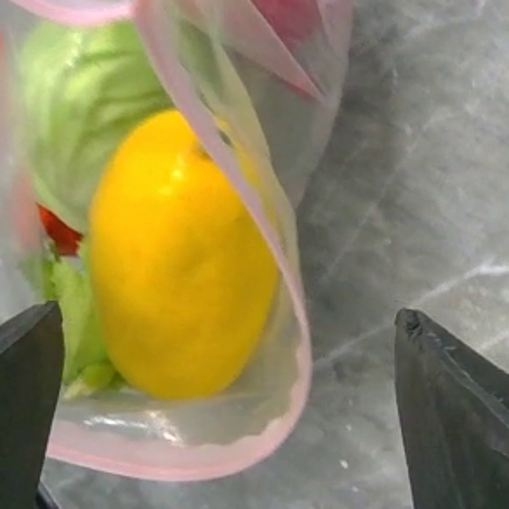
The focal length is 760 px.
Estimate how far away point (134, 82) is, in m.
0.242
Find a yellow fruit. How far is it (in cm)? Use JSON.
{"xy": [178, 259], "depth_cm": 20.7}
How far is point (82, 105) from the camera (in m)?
0.245
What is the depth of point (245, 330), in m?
0.227
